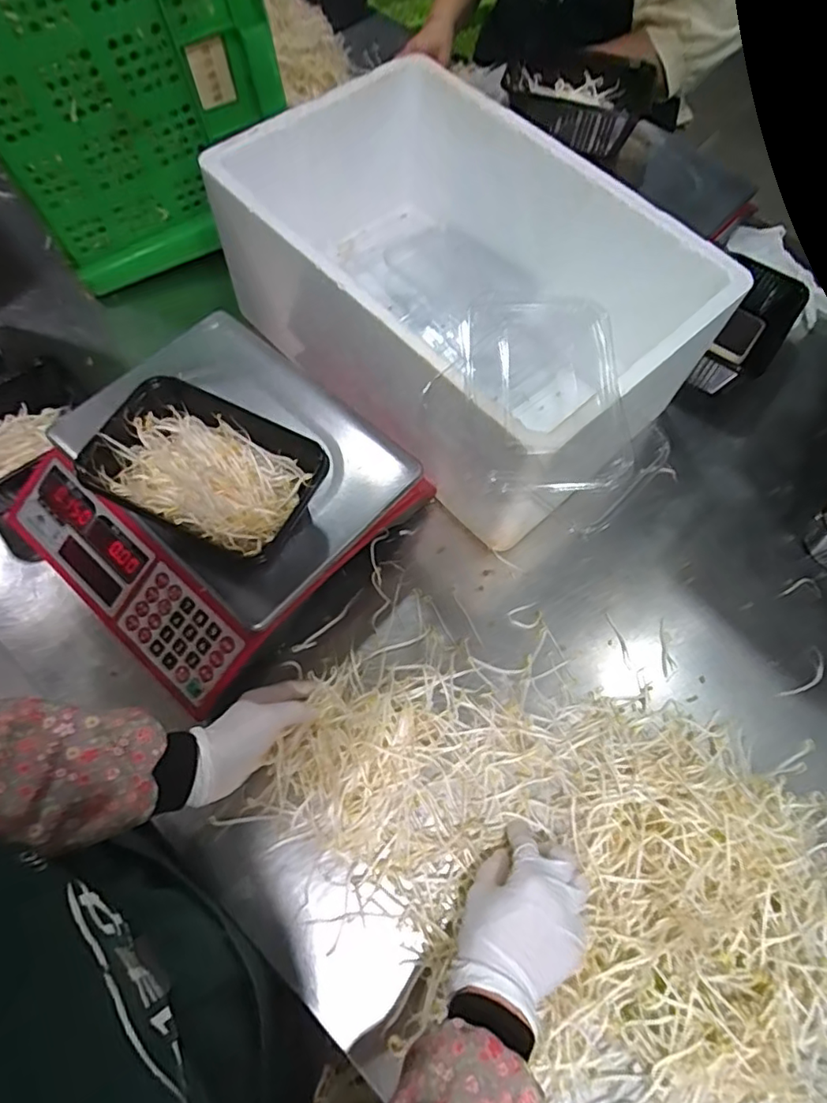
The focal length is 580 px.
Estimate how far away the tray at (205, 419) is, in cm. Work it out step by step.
Edge pixels: (107, 422), (302, 513)
Actual span: about 17.9 cm
Span in pixels = sqrt((302 - 107)^2 + (513 - 422)^2) = 215 px
Distance from the camera = focal length * actual span / span in pixels = 580 * 17.9 / 215 = 48.3 cm
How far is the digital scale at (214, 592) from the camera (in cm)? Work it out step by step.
Edge pixels: (92, 612), (322, 389)
Actual span: about 31.9 cm
Span in pixels = sqrt((322 - 92)^2 + (612 - 389)^2) = 320 px
Distance from the camera = focal length * actual span / span in pixels = 580 * 31.9 / 320 = 57.8 cm
